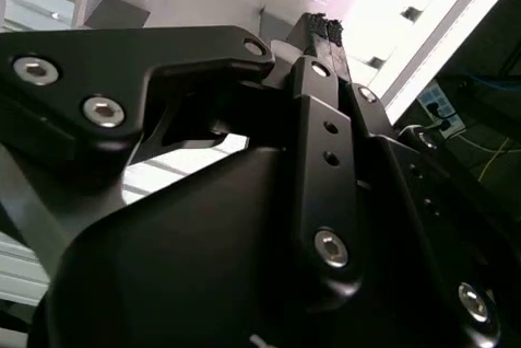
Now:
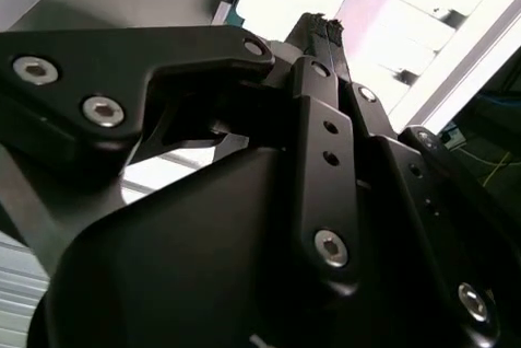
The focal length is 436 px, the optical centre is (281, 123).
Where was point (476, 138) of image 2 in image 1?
[476, 125]
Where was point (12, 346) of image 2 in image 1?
[33, 299]
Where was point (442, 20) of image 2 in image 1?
out of view
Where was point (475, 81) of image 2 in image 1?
[473, 16]
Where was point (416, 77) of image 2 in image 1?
[419, 13]
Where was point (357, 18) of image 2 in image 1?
out of view
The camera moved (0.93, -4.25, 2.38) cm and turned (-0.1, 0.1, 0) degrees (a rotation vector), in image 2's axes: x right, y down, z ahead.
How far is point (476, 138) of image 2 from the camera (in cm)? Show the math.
Match in image 1: (476, 125)
Lens distortion: small
With the camera's turn undone = (476, 125) rotated by (0.1, -0.1, 0) degrees = (475, 124)
Disparity in y = 124 - 138 = -14 px
Pixels from centre = 124 - 123 = 1 px
Depth = (focal length * move down - pixels from centre * move ahead) / disparity = (436 * (-4.25) - 1 * 2.38) / (-14) = (-1853 - 2.38) / (-14) = -1855.38 / (-14) = 132.5 cm
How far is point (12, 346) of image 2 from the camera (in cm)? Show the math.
Match in image 1: (33, 299)
Lens distortion: small
With the camera's turn undone = (33, 299) rotated by (0.1, -0.1, 0) degrees = (32, 298)
Disparity in y = 298 - 346 = -48 px
Pixels from centre = 298 - 123 = 175 px
Depth = (focal length * move down - pixels from centre * move ahead) / disparity = (436 * (-4.25) - 175 * 2.38) / (-48) = (-1853 - 416.5) / (-48) = -2269.5 / (-48) = 47.3 cm
